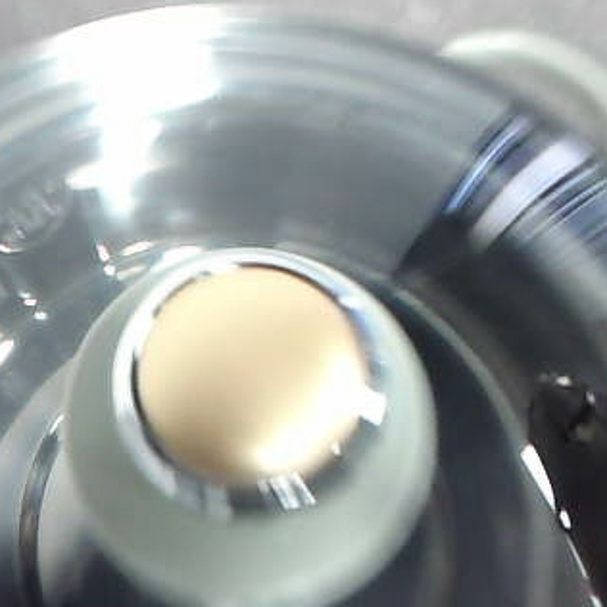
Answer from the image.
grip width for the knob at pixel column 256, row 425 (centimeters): 3.9
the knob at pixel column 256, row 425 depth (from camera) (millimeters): 146
